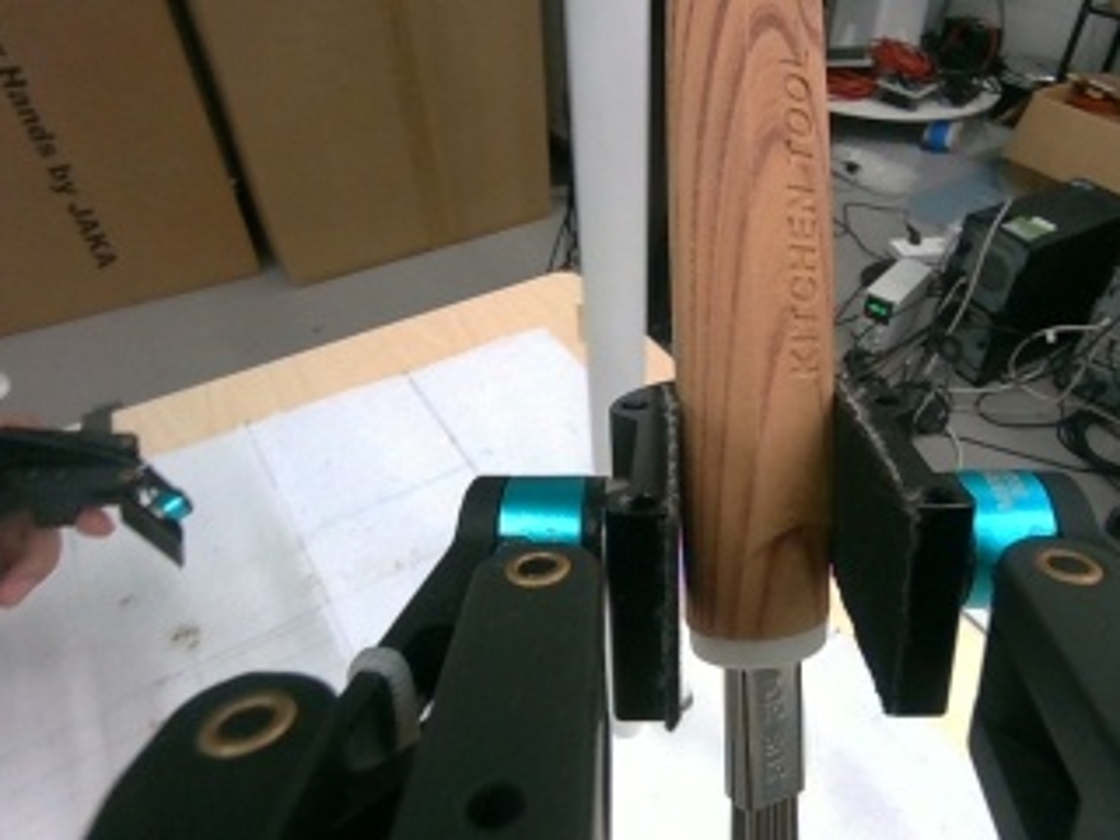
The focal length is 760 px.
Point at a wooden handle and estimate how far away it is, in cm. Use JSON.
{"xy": [747, 316], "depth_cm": 9.9}
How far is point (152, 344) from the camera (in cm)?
162.0
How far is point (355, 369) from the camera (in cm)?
67.1
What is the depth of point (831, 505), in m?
0.103
